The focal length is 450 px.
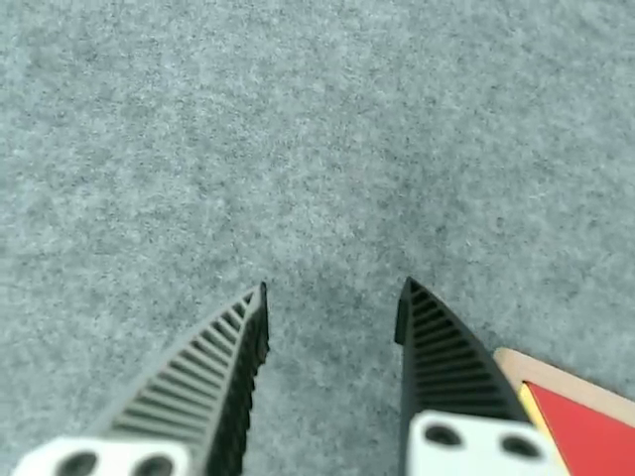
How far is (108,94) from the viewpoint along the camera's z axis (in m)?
0.18

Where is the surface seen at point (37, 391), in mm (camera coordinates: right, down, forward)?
(-88, 51, 147)

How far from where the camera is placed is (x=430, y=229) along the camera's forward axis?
18.1cm

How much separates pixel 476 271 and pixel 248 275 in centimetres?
9.0

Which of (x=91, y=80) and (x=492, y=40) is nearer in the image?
(x=91, y=80)

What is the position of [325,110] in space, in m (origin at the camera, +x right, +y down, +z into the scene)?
(0.008, -0.052, 0.188)

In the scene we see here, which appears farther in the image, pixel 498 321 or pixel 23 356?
pixel 498 321

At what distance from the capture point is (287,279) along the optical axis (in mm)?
168

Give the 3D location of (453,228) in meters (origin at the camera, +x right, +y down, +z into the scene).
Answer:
(0.059, -0.002, 0.182)

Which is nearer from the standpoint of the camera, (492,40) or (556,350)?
(556,350)

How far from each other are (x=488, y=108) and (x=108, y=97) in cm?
15.9

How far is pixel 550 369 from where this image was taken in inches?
6.56

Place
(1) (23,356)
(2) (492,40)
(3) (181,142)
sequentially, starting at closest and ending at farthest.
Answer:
(1) (23,356) → (3) (181,142) → (2) (492,40)

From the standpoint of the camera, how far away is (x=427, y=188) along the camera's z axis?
18.5 cm

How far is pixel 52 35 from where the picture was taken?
17.7cm

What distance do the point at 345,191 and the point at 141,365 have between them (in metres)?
0.10

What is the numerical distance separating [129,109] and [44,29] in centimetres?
4.7

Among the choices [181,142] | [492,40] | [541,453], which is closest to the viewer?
[541,453]

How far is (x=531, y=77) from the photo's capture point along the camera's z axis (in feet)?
0.68

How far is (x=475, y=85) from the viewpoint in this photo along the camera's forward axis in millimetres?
202

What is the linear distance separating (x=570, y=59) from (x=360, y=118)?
0.359 feet

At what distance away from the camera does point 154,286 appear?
159 mm
